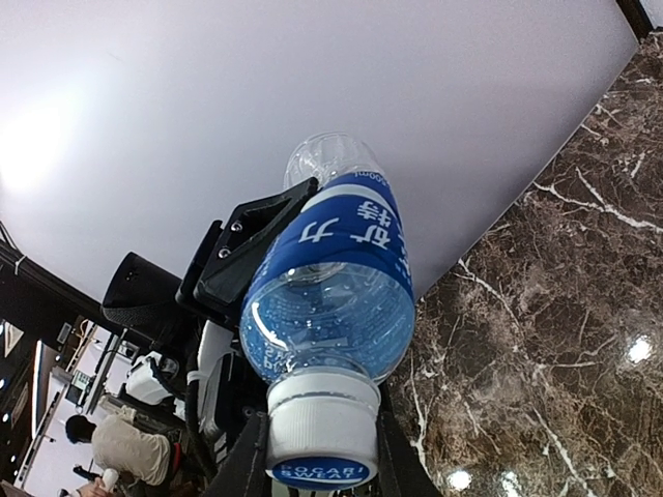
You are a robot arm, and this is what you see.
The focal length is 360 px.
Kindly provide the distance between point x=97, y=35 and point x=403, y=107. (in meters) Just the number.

0.429

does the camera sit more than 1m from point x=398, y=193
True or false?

False

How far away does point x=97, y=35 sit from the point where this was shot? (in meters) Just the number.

0.351

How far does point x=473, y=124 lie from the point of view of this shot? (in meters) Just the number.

0.447

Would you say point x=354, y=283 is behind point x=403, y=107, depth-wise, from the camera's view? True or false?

False

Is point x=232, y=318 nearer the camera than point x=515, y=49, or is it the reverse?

point x=232, y=318

